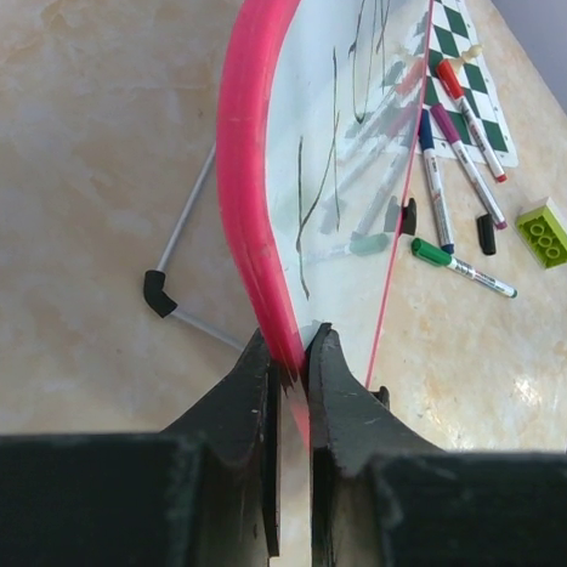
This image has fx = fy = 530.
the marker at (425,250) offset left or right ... Right by 4 inches.
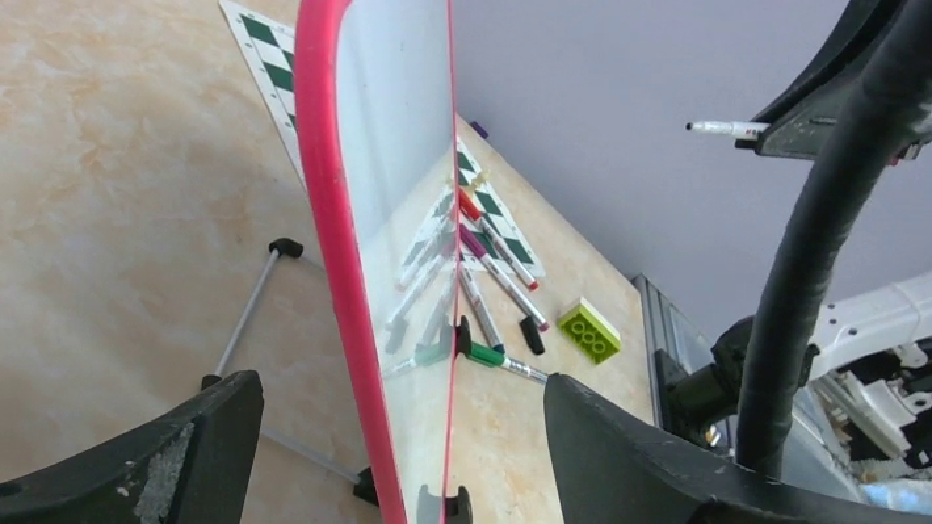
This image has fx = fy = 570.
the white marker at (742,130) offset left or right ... Right by 8 inches.
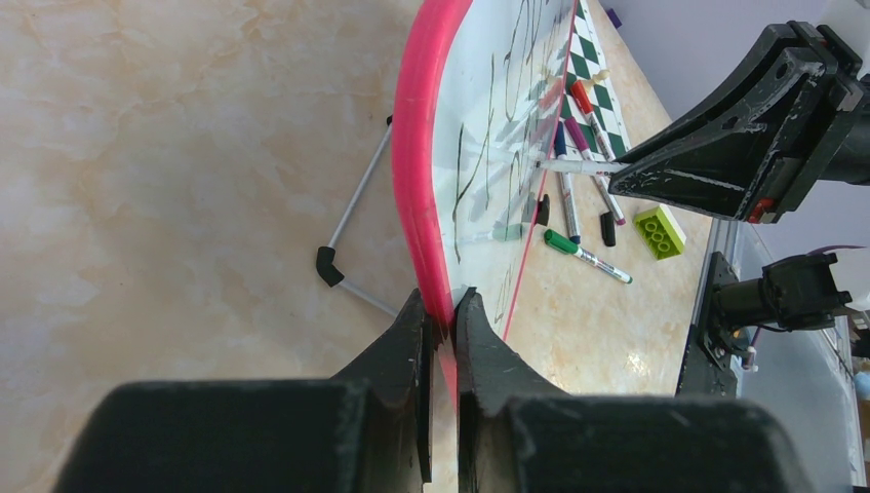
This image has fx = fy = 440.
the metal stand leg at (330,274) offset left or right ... Left by 3 inches.
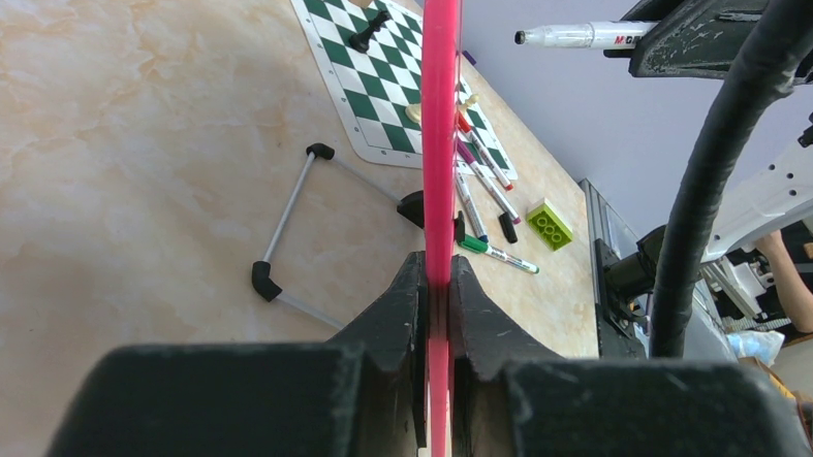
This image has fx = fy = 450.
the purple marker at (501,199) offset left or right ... Right by 3 inches.
